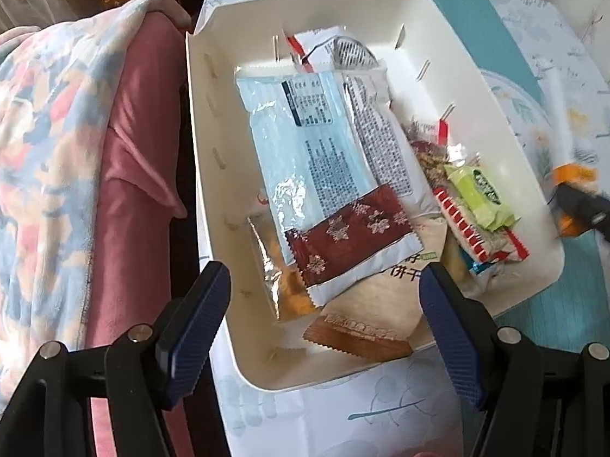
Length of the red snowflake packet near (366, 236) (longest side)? My estimate is 81 millimetres.
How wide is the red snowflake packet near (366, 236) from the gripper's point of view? Somewhere near 46 millimetres.
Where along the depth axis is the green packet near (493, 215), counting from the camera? Looks like 233 millimetres.
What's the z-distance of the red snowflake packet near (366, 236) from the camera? Approximately 214 millimetres.
